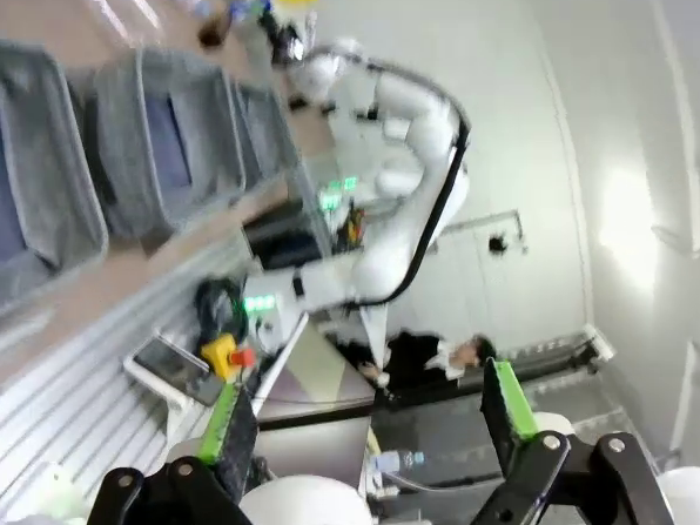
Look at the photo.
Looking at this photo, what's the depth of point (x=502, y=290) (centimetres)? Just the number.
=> 384.3
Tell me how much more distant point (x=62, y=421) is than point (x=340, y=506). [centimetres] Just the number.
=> 16.5
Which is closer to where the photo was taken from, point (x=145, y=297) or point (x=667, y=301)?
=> point (x=145, y=297)
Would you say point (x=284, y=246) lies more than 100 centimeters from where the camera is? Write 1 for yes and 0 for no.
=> 1
